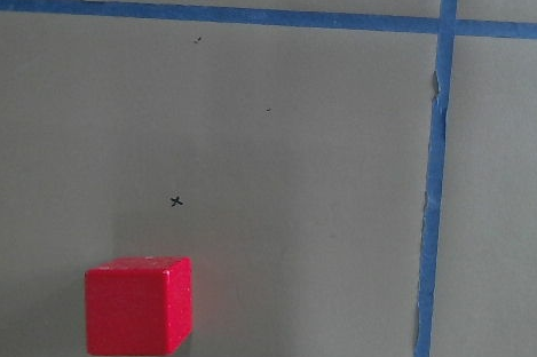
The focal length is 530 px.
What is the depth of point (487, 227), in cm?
33.6
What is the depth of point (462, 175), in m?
0.336
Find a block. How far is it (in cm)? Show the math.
Pixel: (136, 295)
Opposite edges: (86, 306), (190, 306)
Span in pixels = 190 − 86 = 104 px
Physical span ≈ 6.3 cm
Distance = focal length × physical span / span in pixels = 530 × 6.3 / 104 = 32.1 cm
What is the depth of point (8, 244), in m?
0.354
